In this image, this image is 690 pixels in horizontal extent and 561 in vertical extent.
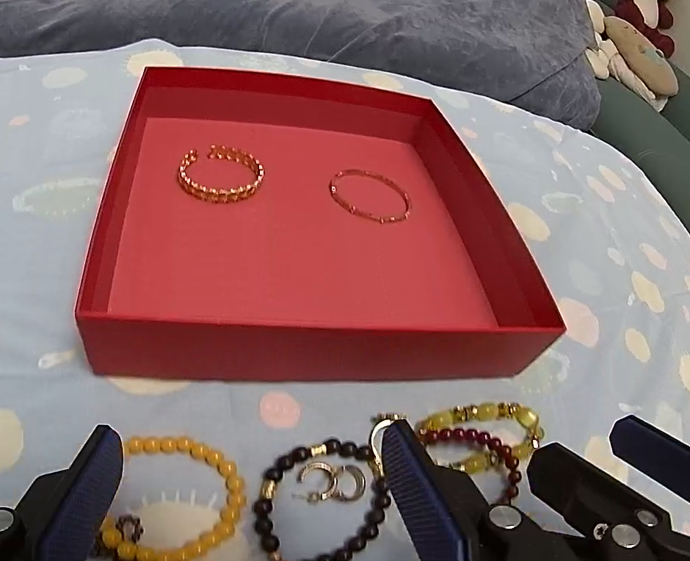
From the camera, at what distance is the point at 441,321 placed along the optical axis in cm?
27.3

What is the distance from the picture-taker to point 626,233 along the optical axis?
45.7 centimetres

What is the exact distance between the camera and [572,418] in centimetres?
25.8

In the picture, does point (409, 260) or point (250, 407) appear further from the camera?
point (409, 260)

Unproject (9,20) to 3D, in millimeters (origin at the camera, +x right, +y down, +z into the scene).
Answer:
(-621, -540, 598)

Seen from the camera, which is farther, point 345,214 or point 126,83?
point 126,83

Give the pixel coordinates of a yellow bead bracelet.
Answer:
(476, 415)

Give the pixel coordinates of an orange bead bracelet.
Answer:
[230, 487]

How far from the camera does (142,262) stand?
0.768ft

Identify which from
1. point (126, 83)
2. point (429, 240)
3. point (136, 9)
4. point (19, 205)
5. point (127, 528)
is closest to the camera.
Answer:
point (127, 528)

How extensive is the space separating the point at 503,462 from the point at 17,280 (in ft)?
0.931

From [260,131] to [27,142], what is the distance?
0.191 m

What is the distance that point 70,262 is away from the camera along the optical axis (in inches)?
8.69

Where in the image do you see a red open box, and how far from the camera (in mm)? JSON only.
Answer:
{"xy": [315, 344], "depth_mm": 190}

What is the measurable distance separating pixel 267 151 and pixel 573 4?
144.8 cm

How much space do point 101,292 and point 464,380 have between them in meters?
0.201

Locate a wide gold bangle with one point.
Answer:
[222,178]

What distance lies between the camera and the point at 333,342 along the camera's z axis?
0.628 feet

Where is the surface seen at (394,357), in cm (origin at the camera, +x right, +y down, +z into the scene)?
(2.4, 3.6, 21.2)

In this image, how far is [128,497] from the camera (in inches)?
6.15

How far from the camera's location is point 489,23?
3.472 ft

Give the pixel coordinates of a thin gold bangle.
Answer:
[369, 196]

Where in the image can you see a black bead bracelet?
(274,510)
